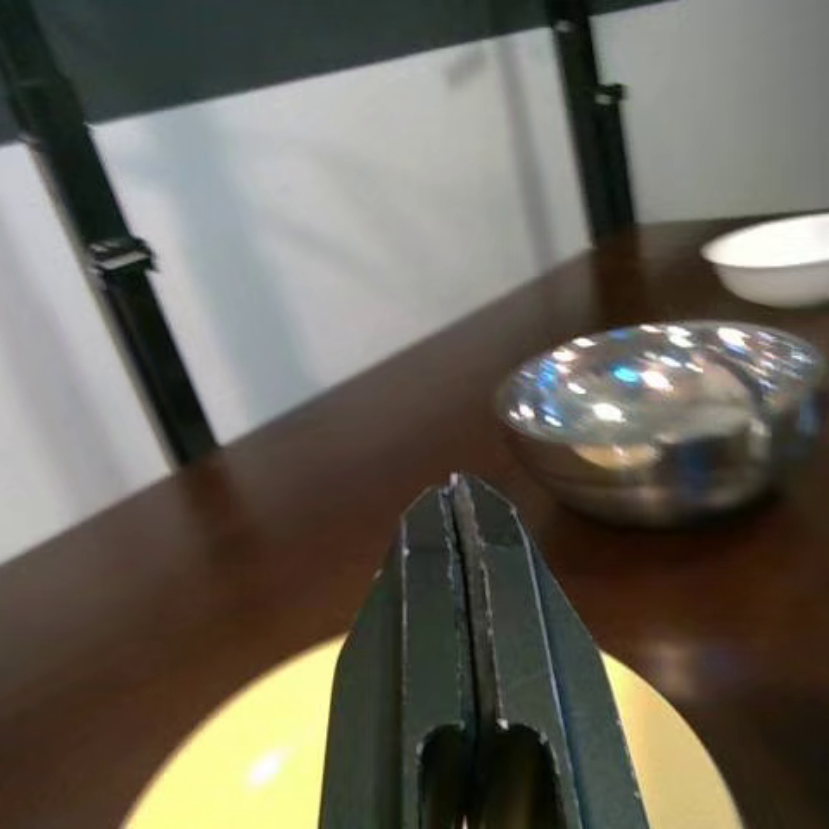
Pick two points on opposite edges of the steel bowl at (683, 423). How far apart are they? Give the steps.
Actual size ≈ 14.7 cm
Opposite edges: (505, 423), (819, 423)
Apparent size = 819 − 505 = 314 px
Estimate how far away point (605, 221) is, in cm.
110.4
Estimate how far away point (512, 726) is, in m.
0.065
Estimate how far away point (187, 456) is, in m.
0.716
